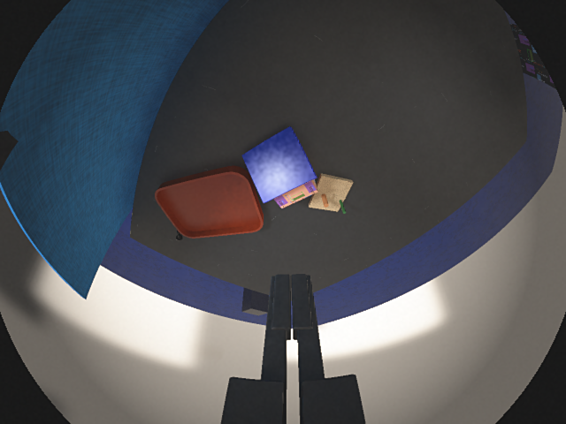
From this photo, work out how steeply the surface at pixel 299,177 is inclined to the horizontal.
38°
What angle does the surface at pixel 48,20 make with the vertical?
0°
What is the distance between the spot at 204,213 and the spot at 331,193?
0.351 m
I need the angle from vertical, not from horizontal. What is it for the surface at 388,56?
90°
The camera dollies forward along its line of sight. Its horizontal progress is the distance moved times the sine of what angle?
44°
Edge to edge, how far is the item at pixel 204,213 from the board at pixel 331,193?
0.125 m
